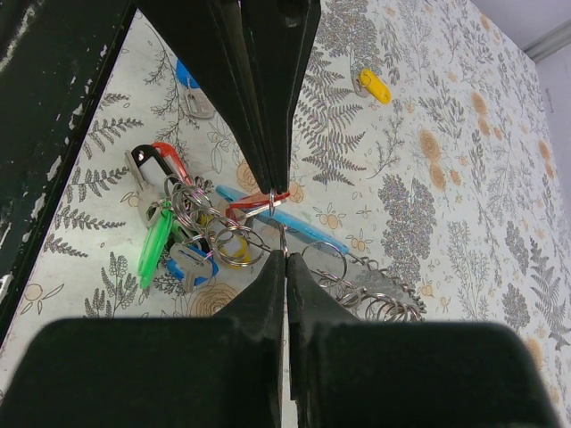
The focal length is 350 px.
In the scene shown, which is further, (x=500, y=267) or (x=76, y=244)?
(x=500, y=267)

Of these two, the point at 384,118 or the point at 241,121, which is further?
the point at 384,118

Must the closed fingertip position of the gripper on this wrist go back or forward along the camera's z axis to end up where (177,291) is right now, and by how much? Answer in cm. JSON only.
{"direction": "forward", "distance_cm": 7.0}

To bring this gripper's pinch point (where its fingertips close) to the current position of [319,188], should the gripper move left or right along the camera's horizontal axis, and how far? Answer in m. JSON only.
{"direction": "right", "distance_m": 0.028}

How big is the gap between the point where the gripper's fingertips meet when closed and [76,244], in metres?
0.129

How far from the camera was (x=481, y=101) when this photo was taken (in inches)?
20.95

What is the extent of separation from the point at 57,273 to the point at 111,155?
0.254ft

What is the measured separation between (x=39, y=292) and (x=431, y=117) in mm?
438

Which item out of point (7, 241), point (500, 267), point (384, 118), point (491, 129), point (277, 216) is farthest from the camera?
point (491, 129)

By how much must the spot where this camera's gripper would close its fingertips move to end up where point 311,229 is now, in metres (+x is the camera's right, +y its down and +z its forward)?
(0.019, -0.009, 0.133)

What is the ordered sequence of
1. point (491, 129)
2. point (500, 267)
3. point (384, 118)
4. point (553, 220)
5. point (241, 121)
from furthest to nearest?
point (553, 220) → point (491, 129) → point (500, 267) → point (384, 118) → point (241, 121)

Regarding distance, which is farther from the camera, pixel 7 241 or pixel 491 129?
pixel 491 129

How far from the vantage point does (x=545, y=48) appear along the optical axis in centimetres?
72.1

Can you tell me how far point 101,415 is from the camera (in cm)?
2.9

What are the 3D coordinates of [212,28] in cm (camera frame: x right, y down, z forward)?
(-2.0, -4.9, 9.0)

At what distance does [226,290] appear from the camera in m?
0.237

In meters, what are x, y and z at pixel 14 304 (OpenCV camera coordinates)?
(-0.139, 0.044, 0.175)

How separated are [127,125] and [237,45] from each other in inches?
6.32

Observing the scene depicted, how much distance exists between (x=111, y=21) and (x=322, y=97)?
0.186 metres

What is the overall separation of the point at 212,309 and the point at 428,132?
33.9 centimetres

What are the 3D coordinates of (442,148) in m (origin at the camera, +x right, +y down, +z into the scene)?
(0.193, -0.087, 0.435)

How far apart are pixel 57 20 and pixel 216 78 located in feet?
0.640

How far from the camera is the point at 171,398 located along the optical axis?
3.0 cm

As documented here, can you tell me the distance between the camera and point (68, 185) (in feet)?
0.662

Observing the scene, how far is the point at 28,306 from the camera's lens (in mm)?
178

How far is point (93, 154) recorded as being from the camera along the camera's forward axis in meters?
0.213

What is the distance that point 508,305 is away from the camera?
0.421 m
